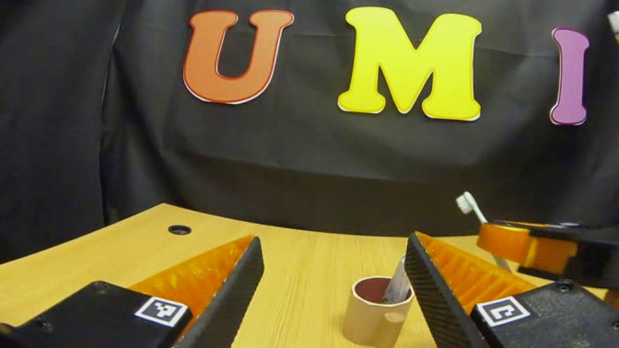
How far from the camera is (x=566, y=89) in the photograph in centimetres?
51.7

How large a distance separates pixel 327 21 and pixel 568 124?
0.715 metres

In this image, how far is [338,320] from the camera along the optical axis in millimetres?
364

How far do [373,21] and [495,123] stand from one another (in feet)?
1.346

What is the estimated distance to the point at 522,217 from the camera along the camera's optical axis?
62.6 cm

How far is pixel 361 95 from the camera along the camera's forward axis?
638 millimetres

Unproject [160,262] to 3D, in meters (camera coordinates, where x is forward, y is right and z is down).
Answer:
(0.445, -0.256, 0.184)

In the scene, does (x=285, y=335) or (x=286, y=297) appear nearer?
(x=285, y=335)

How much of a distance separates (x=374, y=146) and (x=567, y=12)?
0.772 meters

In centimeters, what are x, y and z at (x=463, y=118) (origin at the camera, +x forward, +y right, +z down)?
(60.2, 35.6, -13.5)

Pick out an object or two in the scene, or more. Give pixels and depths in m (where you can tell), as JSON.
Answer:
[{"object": "toothpaste", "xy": [396, 286], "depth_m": 0.307}, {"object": "toothbrush", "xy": [464, 200]}, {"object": "tan cup", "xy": [373, 320], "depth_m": 0.295}]

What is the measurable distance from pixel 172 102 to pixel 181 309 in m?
0.733

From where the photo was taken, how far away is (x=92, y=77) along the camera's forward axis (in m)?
0.576

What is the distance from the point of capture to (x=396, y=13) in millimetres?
593

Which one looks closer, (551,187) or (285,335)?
(285,335)

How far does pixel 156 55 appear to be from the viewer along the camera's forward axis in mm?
655

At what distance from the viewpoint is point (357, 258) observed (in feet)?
1.918

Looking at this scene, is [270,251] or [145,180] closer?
[270,251]
